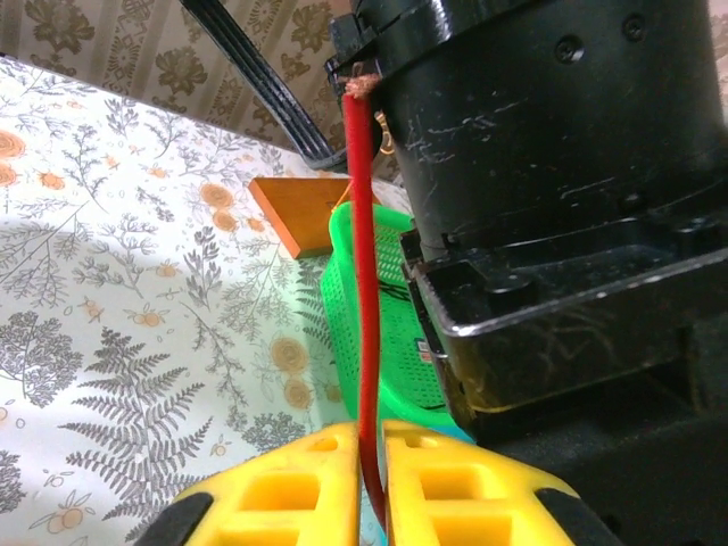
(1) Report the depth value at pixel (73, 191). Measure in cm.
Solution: Roughly 41.5 centimeters from the viewpoint.
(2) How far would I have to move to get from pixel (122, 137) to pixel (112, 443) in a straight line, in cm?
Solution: Best guess: 34.7 centimeters.
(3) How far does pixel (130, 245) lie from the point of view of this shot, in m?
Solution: The camera is 0.413 meters from pixel (130, 245).
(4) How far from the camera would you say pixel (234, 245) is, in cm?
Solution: 48.9 centimeters or so.
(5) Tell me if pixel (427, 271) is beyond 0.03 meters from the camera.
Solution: yes
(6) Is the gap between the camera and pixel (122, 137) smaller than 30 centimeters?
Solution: no
